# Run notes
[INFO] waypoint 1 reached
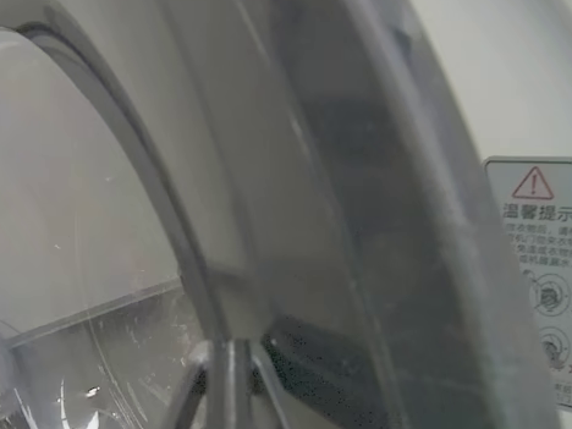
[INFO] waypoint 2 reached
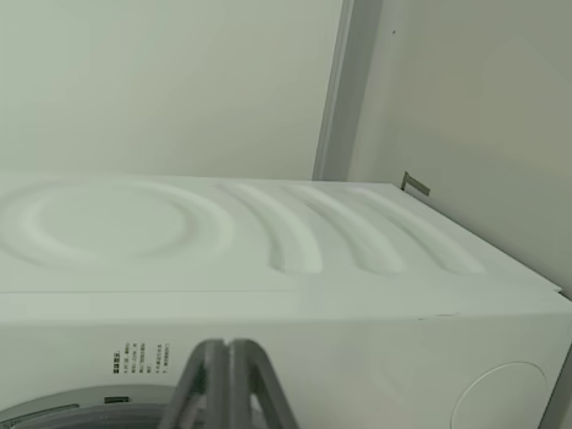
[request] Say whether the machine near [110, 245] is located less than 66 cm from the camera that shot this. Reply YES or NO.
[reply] YES
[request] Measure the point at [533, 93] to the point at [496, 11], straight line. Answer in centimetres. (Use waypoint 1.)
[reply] 2.3 cm
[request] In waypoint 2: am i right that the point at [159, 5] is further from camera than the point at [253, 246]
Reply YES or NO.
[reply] YES
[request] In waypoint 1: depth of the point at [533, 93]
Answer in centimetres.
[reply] 17.3 cm
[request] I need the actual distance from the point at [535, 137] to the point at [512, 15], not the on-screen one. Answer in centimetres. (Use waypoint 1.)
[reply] 3.2 cm
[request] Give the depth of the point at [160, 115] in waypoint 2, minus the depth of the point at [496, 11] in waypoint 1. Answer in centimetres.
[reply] 74.9 cm
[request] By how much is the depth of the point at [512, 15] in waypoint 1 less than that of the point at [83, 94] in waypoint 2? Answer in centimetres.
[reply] 70.6 cm
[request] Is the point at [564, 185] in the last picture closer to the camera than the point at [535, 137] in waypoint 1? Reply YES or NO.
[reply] NO
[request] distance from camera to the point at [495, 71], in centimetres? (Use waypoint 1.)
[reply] 17.8 cm
